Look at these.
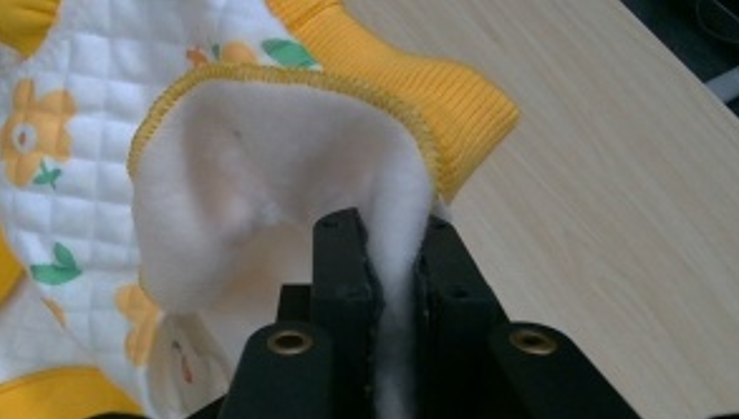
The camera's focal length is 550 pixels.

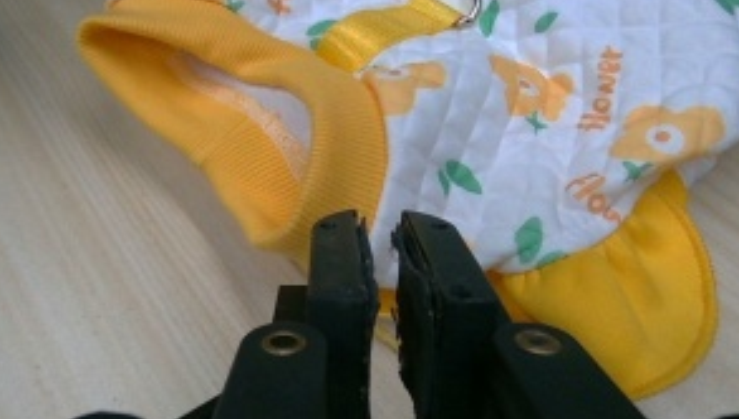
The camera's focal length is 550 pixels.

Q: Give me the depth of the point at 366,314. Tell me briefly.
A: Roughly 3.0 inches from the viewpoint.
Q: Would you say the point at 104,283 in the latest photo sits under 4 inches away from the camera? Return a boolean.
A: false
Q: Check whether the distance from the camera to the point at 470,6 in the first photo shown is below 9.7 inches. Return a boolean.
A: false
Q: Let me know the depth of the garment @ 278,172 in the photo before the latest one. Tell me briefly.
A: Maybe 3.9 inches.
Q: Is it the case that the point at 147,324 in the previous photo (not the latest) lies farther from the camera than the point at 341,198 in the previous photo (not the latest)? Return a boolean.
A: true
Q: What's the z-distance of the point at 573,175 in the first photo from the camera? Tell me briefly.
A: Looks like 11.6 inches.
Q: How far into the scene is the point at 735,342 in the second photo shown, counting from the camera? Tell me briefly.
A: Close to 6.3 inches.
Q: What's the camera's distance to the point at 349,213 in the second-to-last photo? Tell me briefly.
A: About 3.8 inches from the camera.
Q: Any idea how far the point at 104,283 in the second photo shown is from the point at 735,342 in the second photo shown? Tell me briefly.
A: approx 7.4 inches
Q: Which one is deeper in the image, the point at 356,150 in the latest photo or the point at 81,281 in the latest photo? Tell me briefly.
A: That's the point at 81,281 in the latest photo.
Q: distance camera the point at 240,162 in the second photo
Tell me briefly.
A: That's 6.3 inches.
